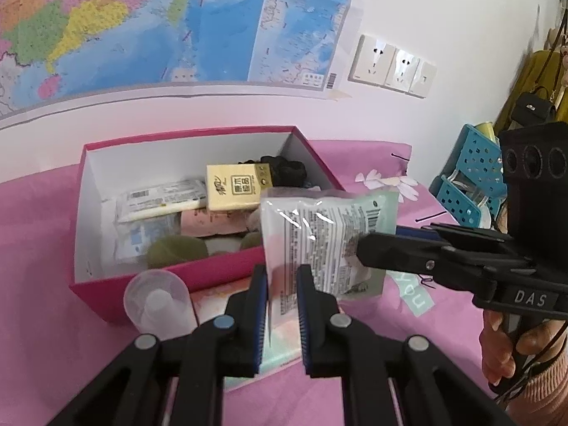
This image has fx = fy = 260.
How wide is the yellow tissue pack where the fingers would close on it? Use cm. About 5.1 centimetres
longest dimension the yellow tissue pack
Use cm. About 7.2 centimetres
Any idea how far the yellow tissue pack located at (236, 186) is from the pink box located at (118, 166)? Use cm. About 15.6 centimetres
